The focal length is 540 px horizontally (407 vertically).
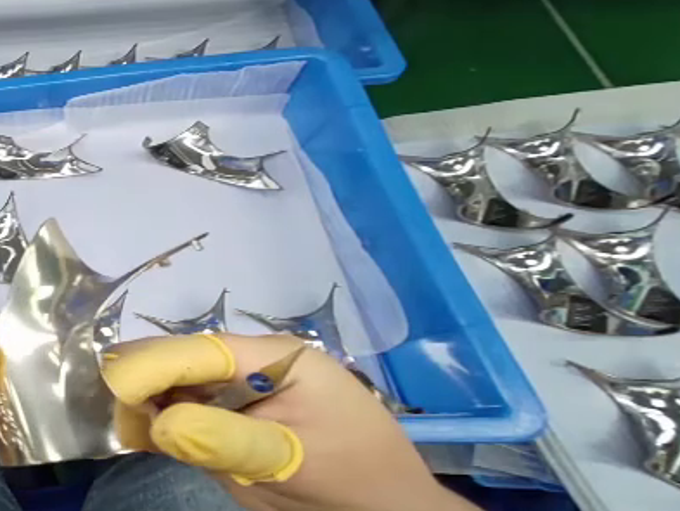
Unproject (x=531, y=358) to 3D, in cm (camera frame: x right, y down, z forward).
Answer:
(10.9, 9.3, 54.0)

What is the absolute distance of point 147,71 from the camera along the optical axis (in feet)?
1.553

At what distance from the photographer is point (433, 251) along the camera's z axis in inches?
18.08

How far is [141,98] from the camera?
486mm

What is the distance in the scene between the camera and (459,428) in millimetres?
398

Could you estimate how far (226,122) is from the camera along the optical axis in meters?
0.545

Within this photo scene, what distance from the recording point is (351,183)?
1.644 ft

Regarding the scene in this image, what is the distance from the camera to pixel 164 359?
174 mm

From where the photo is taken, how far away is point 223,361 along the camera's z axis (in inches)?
7.26

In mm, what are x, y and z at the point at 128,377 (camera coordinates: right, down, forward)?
(-45, 47, 164)

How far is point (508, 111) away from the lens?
66.6 cm

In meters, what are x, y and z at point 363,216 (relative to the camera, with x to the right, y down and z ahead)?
(0.020, -0.036, 0.494)
